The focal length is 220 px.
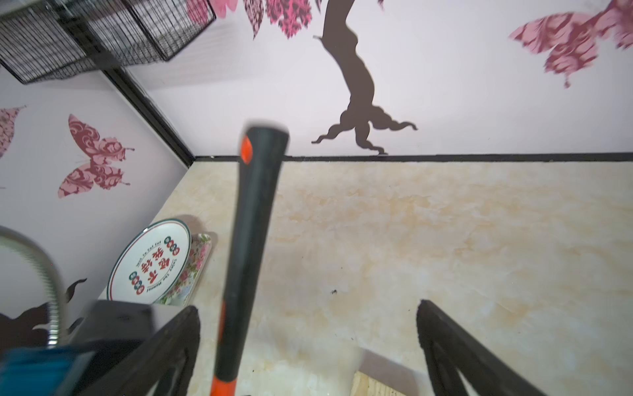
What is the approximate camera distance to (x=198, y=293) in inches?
17.81

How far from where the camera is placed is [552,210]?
371 mm

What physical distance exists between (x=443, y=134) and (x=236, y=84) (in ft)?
1.62

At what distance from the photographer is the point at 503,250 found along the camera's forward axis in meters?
0.35

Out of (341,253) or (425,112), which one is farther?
(425,112)

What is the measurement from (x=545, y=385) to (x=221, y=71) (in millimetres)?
727

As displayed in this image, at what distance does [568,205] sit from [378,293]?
0.35 m

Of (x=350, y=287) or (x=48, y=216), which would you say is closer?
(x=350, y=287)

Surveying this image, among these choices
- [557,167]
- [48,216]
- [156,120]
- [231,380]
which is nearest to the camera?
[231,380]

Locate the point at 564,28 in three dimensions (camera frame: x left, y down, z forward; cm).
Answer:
(-38.6, -22.7, 33.2)

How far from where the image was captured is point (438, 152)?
527mm

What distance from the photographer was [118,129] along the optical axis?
58.9cm

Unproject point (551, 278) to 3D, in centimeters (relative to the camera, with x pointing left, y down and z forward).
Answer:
(-35.0, 11.8, 31.9)

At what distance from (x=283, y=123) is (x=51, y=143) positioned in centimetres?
49.8

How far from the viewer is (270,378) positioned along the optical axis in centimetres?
33.6

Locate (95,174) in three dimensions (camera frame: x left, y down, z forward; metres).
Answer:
(0.524, -0.035, 0.542)

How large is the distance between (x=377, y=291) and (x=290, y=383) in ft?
0.60

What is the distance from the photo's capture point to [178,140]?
73.6cm

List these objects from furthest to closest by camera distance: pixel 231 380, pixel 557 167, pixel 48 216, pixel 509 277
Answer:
pixel 48 216, pixel 557 167, pixel 509 277, pixel 231 380

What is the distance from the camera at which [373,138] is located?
1.803 ft

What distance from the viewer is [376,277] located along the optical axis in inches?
15.06

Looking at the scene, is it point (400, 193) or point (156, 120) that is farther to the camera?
point (156, 120)

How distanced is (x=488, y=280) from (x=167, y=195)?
83.3cm
